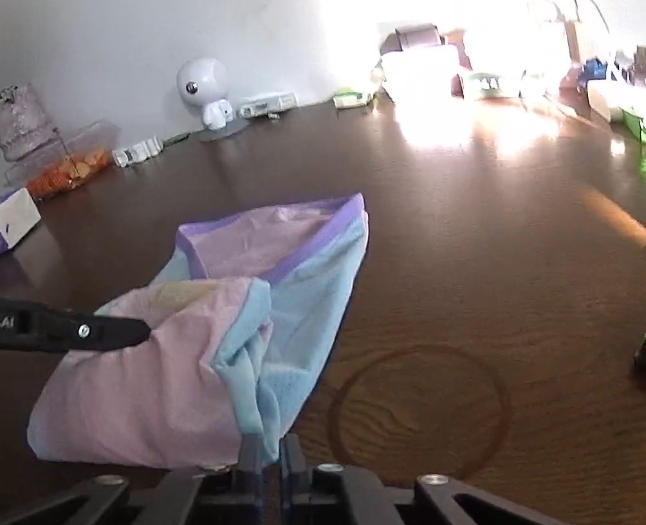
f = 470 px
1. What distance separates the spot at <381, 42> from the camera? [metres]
0.669
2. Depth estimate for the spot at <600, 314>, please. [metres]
0.210
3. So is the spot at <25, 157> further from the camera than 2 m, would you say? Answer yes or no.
No.
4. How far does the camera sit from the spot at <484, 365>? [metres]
0.204
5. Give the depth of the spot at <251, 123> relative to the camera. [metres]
0.750
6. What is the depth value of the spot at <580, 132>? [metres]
0.406
